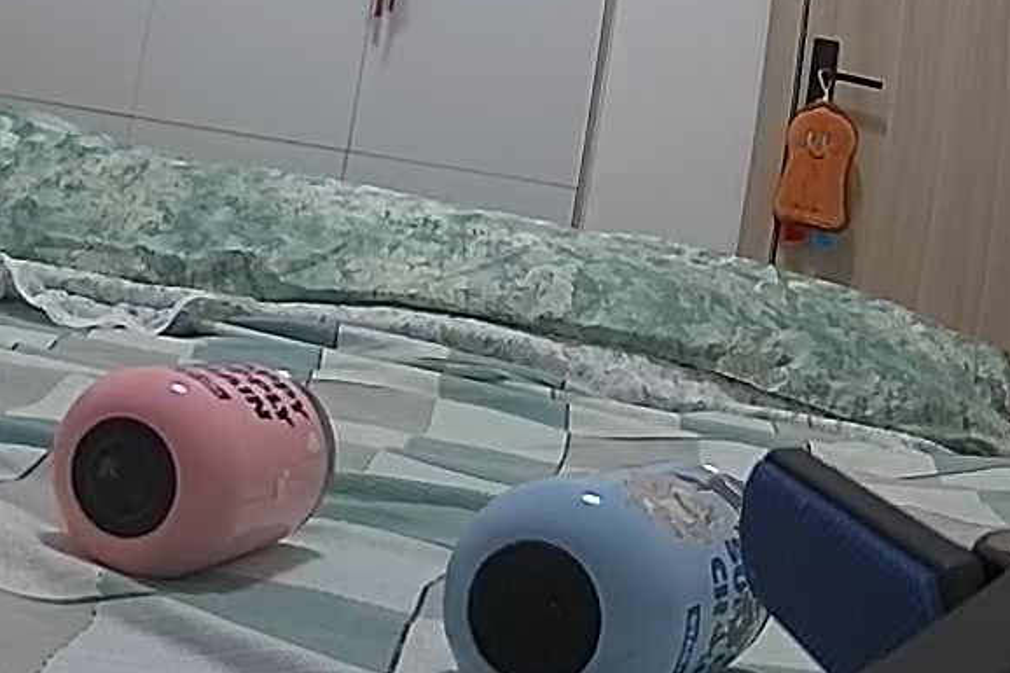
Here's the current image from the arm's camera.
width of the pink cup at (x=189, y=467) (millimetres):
80
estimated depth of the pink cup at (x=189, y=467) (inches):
18.4
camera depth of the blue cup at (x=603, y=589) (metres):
0.361
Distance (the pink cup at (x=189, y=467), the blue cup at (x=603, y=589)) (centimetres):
16.9
